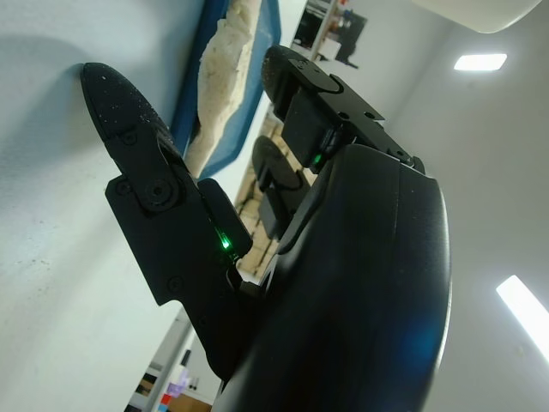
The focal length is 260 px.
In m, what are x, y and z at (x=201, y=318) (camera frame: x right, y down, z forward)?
(-0.017, 0.031, 0.069)

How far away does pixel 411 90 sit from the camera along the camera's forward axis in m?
4.07

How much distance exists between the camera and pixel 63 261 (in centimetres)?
12.0

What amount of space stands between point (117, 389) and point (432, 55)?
5163 mm

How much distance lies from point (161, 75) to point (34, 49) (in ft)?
0.23

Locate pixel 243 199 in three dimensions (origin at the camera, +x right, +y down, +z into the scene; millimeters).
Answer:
(-317, -31, 3701)

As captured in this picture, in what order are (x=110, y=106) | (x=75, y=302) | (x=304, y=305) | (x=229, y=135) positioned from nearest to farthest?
(x=304, y=305) < (x=110, y=106) < (x=75, y=302) < (x=229, y=135)

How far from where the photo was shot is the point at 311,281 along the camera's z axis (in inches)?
2.17

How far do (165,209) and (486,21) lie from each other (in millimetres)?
214

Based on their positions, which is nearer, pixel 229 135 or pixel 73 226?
pixel 73 226

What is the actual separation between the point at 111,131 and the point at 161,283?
45 millimetres

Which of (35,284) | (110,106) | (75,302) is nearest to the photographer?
(110,106)

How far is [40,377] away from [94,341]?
54mm

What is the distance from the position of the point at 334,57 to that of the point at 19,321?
4136 mm

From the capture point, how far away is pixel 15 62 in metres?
0.07

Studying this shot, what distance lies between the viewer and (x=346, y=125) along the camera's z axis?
0.298ft

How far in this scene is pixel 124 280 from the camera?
0.20 metres

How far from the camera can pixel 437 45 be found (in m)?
3.87

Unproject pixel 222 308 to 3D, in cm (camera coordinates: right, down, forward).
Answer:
(-1.2, 2.9, 7.0)

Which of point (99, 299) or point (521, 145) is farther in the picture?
point (521, 145)

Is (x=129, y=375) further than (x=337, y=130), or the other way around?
(x=129, y=375)

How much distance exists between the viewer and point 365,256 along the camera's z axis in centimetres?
5.5

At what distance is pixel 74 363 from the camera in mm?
174
